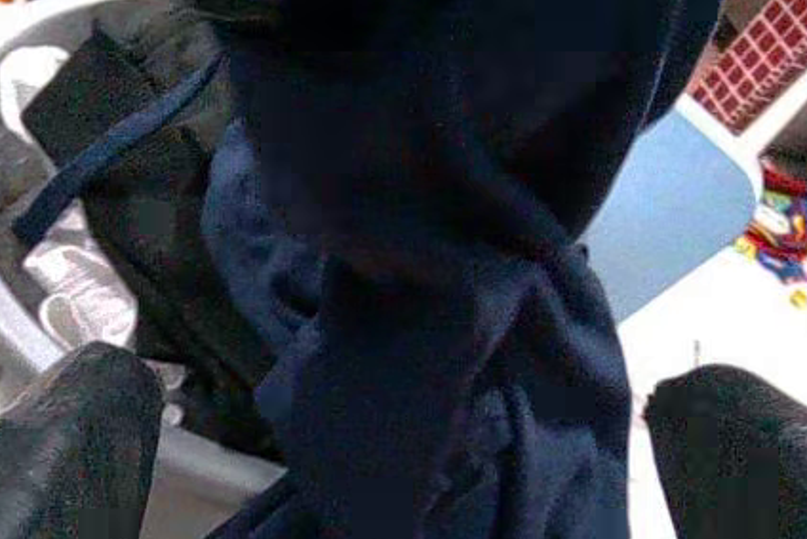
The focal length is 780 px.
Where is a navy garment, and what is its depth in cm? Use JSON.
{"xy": [448, 406], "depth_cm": 17.7}
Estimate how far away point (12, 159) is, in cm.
34.4
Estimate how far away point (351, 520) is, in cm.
20.1
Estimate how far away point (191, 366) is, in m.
0.29
